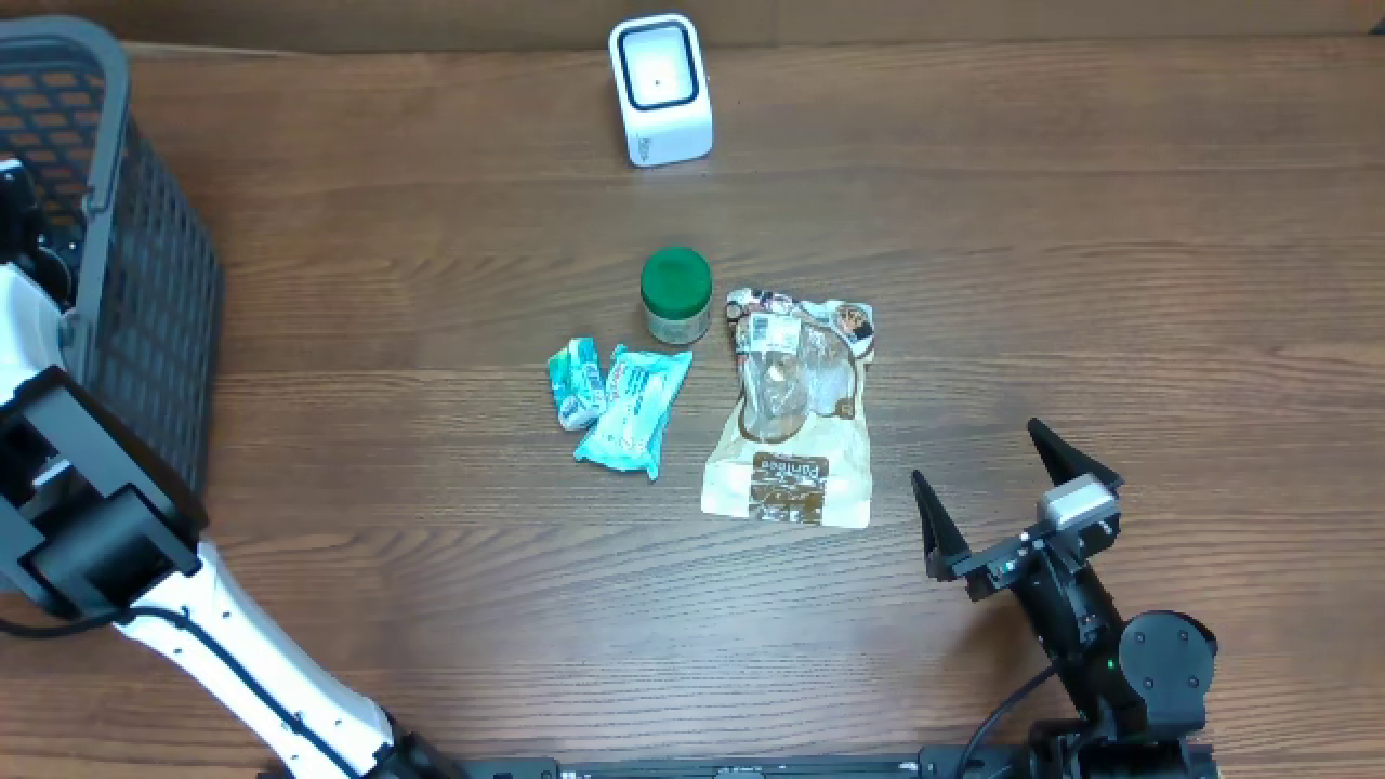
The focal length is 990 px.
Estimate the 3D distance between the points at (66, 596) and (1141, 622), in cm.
62.5
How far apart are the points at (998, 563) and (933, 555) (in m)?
0.065
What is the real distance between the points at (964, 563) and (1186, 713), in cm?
16.1
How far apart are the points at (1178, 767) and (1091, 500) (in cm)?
18.0
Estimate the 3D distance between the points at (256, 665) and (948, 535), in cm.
46.4
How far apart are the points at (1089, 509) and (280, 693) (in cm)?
56.7
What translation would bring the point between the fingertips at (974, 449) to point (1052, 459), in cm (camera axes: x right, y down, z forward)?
5.9, 0.8, 0.1
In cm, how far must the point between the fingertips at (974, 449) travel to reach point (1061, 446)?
6.1
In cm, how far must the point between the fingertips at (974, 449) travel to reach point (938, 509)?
6.4
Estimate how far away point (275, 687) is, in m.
0.626
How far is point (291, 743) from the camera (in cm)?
63.9
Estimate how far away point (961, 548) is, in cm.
68.4
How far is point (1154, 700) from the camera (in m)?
0.578
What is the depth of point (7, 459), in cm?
56.2
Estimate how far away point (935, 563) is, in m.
0.726
